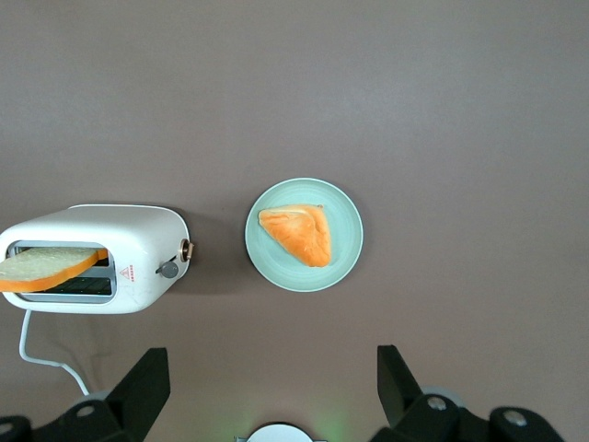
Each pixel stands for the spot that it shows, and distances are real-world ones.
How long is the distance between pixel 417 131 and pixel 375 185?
4.37 inches

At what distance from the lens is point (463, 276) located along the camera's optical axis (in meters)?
0.635

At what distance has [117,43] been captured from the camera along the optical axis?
57.1cm

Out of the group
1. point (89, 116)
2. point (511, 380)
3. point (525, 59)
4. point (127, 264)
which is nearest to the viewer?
point (127, 264)

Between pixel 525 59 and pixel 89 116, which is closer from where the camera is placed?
pixel 525 59

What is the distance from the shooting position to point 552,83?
0.564 m

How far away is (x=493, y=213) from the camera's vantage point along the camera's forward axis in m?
0.609

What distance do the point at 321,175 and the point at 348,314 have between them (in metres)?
0.261

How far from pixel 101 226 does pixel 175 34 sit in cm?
32.6

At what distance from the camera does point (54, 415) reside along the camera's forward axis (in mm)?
720

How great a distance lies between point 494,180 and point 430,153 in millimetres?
121

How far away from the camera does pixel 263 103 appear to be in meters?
0.583

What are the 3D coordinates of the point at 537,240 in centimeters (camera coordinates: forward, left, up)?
(61.7, -42.0, -3.3)

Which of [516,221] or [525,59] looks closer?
[525,59]

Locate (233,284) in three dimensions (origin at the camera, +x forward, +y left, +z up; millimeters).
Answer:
(650, 120, -116)

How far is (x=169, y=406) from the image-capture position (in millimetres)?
708

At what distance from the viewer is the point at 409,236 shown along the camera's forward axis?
2.040 feet

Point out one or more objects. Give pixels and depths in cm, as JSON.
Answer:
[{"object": "small brass-coloured dial", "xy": [186, 250], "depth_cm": 59.2}, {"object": "toaster button", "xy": [167, 269], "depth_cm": 49.5}]
